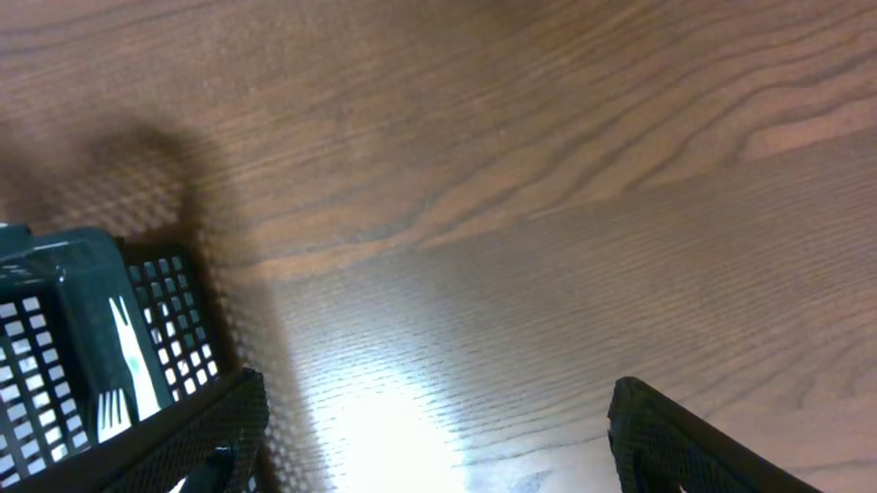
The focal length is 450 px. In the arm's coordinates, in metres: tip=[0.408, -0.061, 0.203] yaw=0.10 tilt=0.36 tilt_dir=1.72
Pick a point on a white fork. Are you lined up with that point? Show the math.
White fork: pixel (114, 419)
Where the gripper would land: (440, 274)
Error right in the picture ≈ -0.231 m
Error up in the picture ≈ -0.107 m
Picture right, in the arm's axes = (cos(yaw), sin(yaw)) = (cos(0.10), sin(0.10)) = (0.995, 0.100)
Picture up, in the arm's axes = (-sin(yaw), cos(yaw)) = (-0.100, 0.995)
Move = error right × picture right + error up × picture up = -0.231 × (0.995, 0.100) + (-0.107) × (-0.100, 0.995) = (-0.219, -0.130) m
New position = tip + move = (0.408, -0.061) + (-0.219, -0.130) = (0.189, -0.191) m
Length of the move = √((-0.219)² + (-0.130)²) = 0.255 m
Lined up (within 0.02 m)? 0.255 ≥ 0.02, so no
